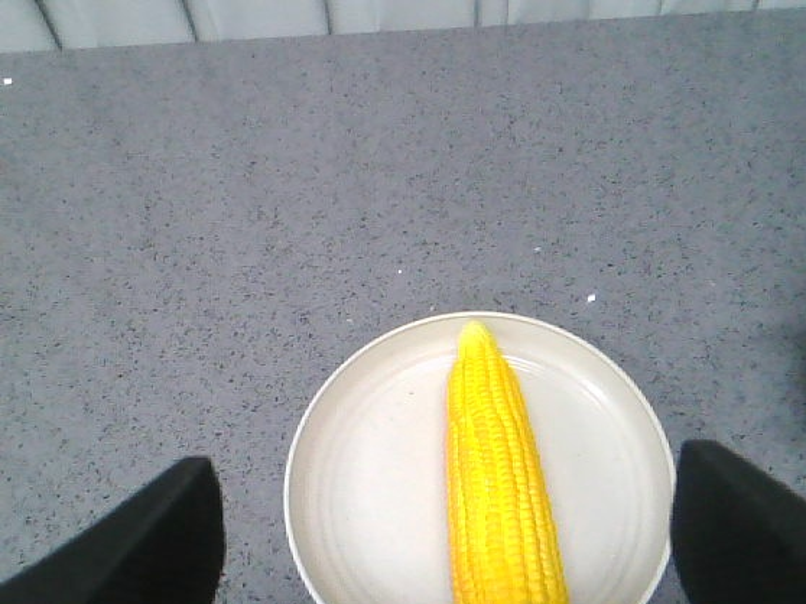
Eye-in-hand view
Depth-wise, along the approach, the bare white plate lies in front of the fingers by 23 centimetres.
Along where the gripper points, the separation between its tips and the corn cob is 14 centimetres.
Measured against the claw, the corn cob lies right.
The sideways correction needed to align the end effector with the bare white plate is 4 centimetres to the left.
